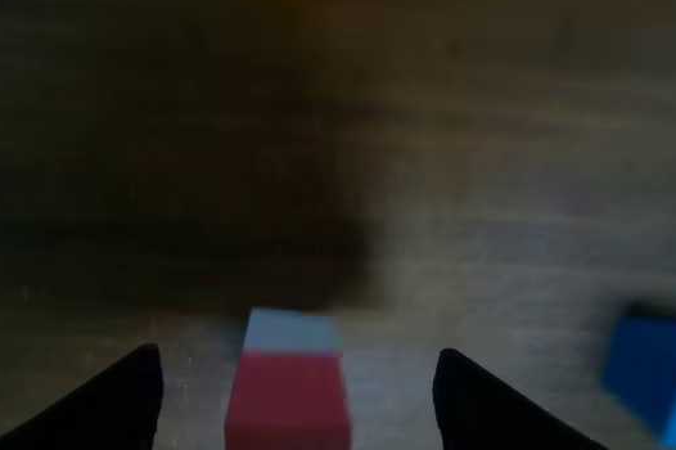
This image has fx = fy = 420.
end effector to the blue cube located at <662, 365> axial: 2.4 centimetres.
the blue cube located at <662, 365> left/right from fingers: 10.4 centimetres right.
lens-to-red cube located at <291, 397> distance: 9.1 centimetres.
